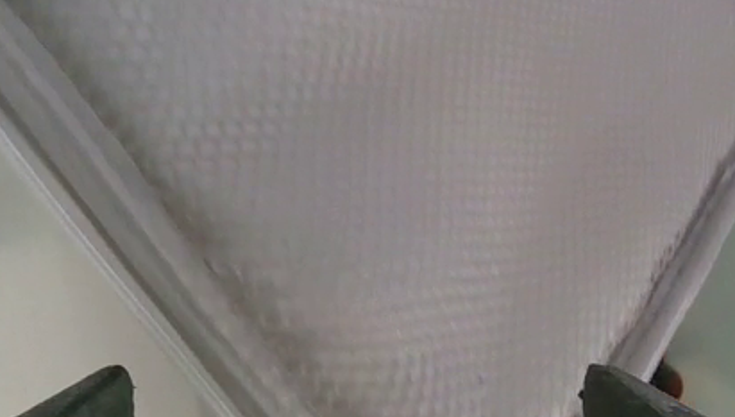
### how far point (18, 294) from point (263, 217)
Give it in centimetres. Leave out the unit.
7

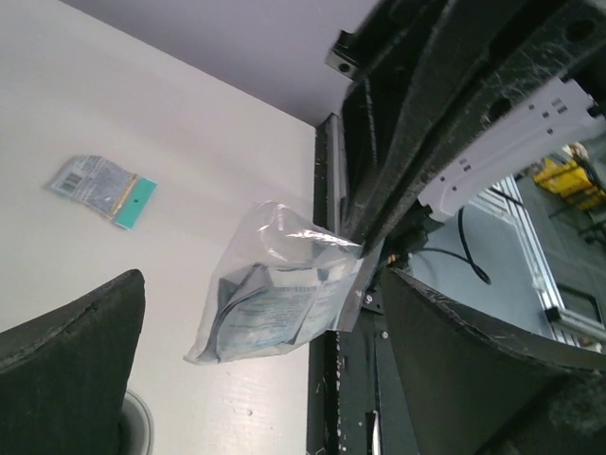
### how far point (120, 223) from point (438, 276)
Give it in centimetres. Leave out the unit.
53

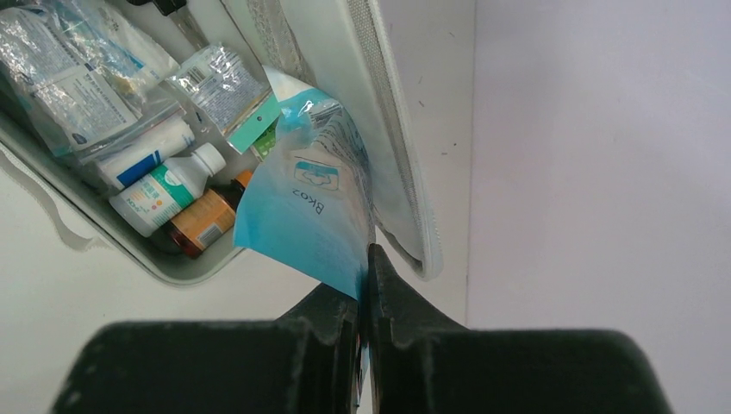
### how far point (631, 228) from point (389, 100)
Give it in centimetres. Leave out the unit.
47

